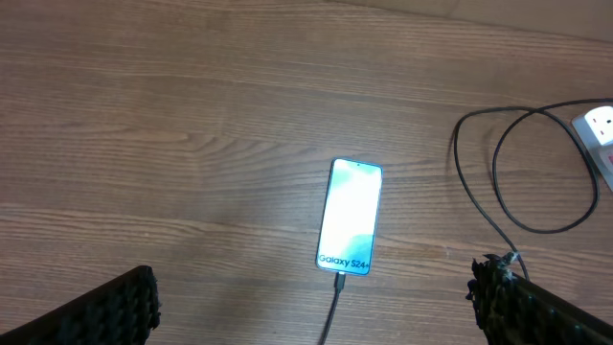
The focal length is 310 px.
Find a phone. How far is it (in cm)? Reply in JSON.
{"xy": [346, 247], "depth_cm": 43.4}
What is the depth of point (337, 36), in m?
0.504
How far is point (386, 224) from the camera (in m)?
0.453
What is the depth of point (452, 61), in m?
0.517
